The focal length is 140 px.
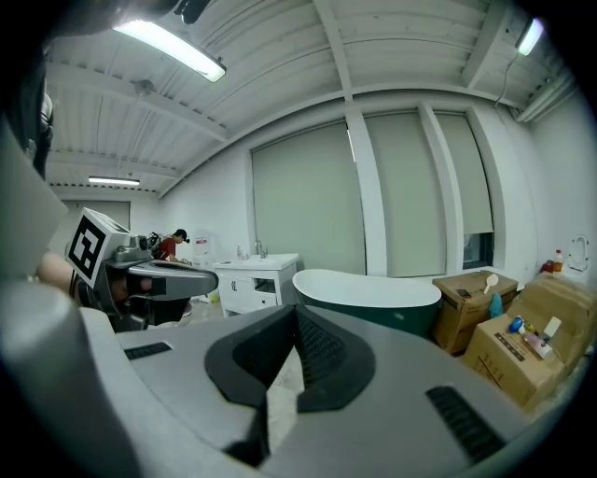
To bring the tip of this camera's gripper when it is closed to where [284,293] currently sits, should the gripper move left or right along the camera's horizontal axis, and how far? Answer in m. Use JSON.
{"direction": "left", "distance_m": 0.152}

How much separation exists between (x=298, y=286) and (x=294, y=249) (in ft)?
2.63

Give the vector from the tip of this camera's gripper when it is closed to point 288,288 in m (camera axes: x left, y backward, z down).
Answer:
(0.112, -1.384, 0.518)

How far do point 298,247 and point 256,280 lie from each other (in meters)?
0.71

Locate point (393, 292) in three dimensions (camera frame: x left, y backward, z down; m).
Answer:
(-0.920, -1.179, 0.546)

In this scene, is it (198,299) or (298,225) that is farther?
(198,299)

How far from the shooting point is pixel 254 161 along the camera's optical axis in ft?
6.92

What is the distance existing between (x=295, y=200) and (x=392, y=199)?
122.2cm

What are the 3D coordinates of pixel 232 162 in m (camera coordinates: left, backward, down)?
(1.132, -2.092, -1.258)

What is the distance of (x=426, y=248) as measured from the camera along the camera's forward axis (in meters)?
1.30

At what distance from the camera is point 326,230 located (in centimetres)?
174.8

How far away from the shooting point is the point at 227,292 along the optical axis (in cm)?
160.3

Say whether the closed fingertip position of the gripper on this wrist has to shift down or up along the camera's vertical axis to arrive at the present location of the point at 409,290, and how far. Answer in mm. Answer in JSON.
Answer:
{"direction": "down", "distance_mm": 437}

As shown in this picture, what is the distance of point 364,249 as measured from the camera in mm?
1585

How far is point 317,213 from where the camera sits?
1.77 metres

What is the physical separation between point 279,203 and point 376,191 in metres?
1.27

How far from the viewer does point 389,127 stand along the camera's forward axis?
1333 mm

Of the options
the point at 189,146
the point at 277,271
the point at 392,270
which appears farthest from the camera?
the point at 189,146

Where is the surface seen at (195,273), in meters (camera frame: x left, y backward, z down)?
(0.125, -0.143, 0.043)

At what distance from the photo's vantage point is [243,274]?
1471mm

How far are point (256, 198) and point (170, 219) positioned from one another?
3209mm

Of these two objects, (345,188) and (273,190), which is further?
(273,190)

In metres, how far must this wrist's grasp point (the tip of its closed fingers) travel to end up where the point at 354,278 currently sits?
1.50

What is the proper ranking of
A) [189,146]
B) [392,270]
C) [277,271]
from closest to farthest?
1. [277,271]
2. [392,270]
3. [189,146]

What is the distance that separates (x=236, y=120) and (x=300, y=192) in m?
1.55

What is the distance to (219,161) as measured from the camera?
2.22 m

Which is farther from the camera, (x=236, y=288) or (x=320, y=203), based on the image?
(x=320, y=203)
